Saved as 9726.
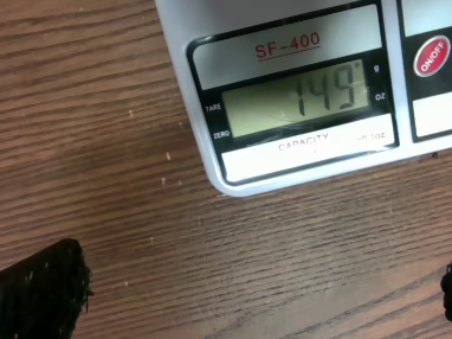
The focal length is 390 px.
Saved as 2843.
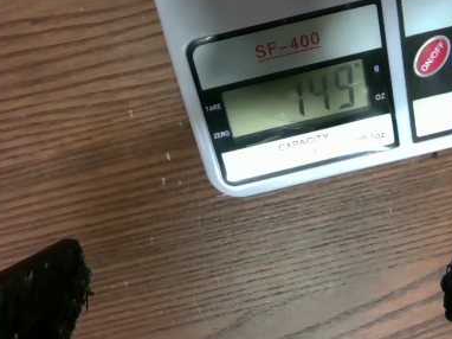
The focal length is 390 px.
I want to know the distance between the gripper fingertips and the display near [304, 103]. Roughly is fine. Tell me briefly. 6cm from the fingertips.
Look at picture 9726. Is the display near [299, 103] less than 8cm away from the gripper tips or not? Yes.
